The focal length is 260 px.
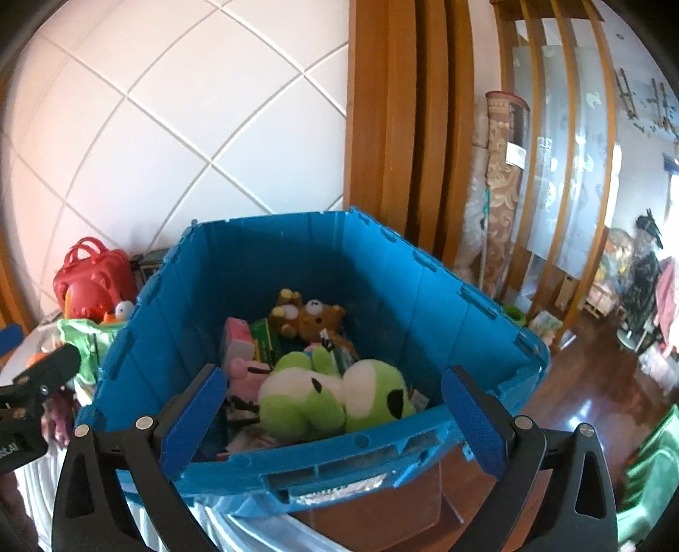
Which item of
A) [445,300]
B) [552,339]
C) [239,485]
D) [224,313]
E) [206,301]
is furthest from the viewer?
[552,339]

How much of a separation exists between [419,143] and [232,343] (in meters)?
0.829

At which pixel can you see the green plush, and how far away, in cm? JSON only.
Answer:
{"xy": [335, 403], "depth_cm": 28.3}

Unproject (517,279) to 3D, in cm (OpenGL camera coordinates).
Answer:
(97.6, 5.3, -116.2)

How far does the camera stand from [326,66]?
640 mm

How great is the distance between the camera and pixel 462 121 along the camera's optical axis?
2.381 ft

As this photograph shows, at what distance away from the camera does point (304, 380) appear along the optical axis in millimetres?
303

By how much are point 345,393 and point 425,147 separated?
31.78 inches

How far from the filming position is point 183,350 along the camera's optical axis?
1.081ft

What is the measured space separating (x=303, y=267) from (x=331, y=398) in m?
0.452

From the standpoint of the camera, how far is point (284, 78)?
63.0 centimetres

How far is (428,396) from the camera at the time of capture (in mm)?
341

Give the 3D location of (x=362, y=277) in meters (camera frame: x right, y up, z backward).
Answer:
(0.059, 0.025, -0.569)

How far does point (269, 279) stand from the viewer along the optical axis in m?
0.675

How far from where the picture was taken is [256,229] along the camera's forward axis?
24.16 inches

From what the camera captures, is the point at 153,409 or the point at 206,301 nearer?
the point at 153,409

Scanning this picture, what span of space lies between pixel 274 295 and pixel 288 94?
64.6cm

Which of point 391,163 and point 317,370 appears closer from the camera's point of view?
point 317,370
